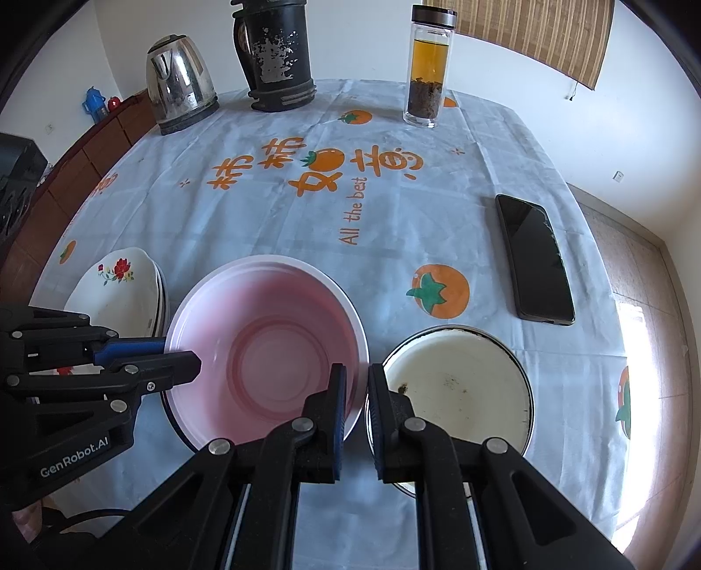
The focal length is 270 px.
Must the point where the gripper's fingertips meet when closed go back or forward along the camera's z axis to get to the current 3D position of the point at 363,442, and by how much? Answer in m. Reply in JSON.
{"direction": "forward", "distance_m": 0.040}

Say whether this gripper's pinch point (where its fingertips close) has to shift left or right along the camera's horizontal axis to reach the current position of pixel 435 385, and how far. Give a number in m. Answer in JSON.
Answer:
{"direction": "right", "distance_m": 0.060}

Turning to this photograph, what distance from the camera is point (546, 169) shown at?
330 millimetres

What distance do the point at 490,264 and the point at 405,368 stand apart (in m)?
0.140

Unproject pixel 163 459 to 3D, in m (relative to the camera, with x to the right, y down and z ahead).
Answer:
(-0.158, 0.131, 0.153)

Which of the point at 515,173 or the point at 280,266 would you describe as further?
the point at 515,173

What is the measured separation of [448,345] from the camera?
16.6cm

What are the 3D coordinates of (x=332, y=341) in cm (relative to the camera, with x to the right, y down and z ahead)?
(-1.2, 2.3, 15.6)

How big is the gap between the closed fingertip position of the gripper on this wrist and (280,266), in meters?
0.073

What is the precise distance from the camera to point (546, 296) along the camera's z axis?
213 millimetres

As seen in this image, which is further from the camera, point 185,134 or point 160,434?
point 185,134

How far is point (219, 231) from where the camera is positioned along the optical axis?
0.850ft

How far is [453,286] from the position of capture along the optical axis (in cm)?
22.6

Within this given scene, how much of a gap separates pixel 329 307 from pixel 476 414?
0.136 meters

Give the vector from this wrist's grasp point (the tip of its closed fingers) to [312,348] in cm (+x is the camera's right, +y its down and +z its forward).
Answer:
(-2.7, -0.7, 4.0)

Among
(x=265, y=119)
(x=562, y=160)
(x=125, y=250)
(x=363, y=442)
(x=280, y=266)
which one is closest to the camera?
(x=280, y=266)

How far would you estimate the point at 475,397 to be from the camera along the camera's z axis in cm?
18.0

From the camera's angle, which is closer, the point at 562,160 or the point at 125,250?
the point at 125,250

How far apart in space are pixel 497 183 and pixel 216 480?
15.45 inches

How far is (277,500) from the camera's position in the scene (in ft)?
0.157

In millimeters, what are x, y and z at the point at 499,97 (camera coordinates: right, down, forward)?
(911, -1276, 1123)

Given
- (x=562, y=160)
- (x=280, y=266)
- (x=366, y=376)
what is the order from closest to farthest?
1. (x=366, y=376)
2. (x=280, y=266)
3. (x=562, y=160)

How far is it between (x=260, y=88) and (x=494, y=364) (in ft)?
1.849

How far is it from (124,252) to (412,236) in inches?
11.74

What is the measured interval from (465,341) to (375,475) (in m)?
0.110

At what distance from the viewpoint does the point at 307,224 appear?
26.0 centimetres

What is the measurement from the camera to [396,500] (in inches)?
5.84
